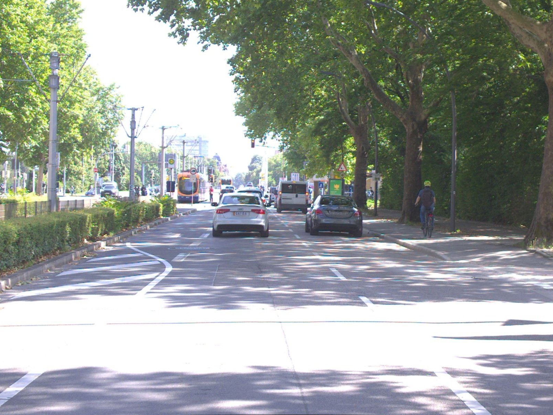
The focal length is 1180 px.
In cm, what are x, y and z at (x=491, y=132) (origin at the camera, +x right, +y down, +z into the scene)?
(906, -312, 4983)

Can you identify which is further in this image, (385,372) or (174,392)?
(385,372)

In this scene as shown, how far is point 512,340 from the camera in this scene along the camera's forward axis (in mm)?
12747

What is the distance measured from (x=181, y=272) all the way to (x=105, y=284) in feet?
8.67

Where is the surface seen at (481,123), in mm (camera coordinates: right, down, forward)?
(7668, -3104, 44347)

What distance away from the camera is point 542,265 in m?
25.7

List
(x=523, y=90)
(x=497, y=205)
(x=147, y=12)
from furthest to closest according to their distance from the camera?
1. (x=497, y=205)
2. (x=523, y=90)
3. (x=147, y=12)

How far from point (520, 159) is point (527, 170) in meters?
0.55

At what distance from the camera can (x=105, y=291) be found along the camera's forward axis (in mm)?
17922

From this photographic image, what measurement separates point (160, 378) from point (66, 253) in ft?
54.7

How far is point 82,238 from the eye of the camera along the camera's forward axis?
27614 millimetres

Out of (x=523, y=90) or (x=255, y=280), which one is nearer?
(x=255, y=280)

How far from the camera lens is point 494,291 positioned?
752 inches

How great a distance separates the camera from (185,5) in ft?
105

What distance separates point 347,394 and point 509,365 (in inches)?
98.0

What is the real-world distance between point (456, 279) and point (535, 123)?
23288mm

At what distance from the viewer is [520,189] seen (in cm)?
4738

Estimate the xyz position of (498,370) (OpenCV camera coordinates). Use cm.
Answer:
(195, 143, 1042)

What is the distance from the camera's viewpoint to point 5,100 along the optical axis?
7516 centimetres

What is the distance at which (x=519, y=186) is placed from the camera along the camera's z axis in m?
47.4

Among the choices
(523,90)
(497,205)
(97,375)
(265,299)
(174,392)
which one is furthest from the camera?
(497,205)

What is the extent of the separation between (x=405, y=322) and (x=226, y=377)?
488 centimetres

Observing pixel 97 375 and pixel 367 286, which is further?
pixel 367 286
